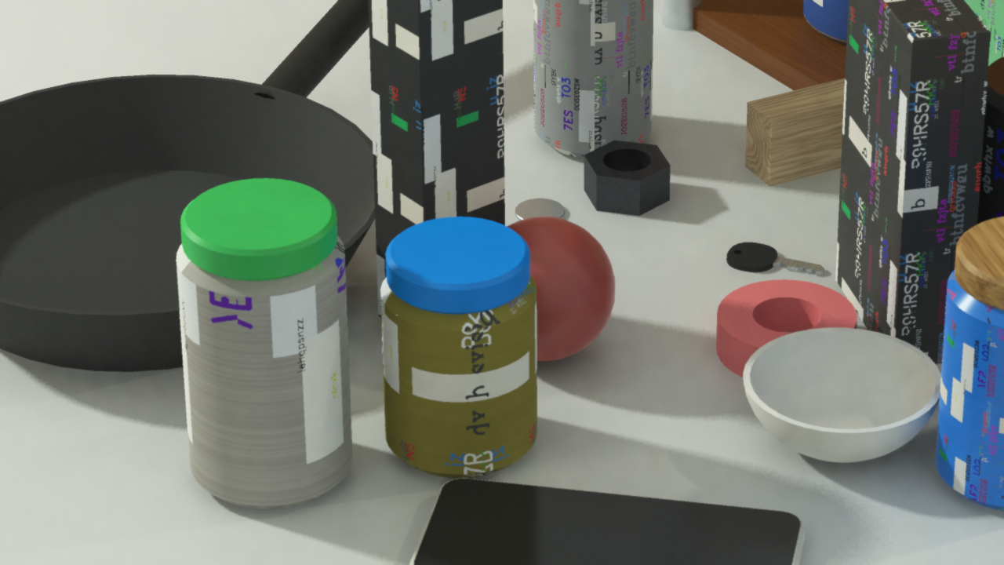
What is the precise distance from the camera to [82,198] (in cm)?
169.8

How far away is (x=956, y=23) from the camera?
1484 millimetres

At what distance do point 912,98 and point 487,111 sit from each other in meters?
0.20

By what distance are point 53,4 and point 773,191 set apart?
1.480 feet

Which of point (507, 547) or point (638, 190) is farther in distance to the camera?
point (638, 190)

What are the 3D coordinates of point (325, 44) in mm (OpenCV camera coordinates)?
(-91, -123, 1740)

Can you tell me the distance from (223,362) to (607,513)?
0.18 metres

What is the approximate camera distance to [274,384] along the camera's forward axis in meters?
1.42

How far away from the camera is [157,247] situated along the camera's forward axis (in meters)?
1.65

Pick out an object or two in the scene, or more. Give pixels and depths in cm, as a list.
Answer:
- coin (539, 209): 168.7 cm
- box (909, 160): 150.1 cm

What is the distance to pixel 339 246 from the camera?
1434 mm

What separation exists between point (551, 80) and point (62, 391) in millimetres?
322

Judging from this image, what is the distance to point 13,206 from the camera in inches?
66.56

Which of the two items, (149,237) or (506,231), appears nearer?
(506,231)

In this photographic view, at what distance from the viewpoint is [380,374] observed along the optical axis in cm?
155.8

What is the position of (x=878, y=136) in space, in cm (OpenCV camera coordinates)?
(17.1, -6.6, 153.3)

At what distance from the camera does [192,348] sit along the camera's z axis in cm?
143.2

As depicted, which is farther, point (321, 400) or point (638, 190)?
point (638, 190)
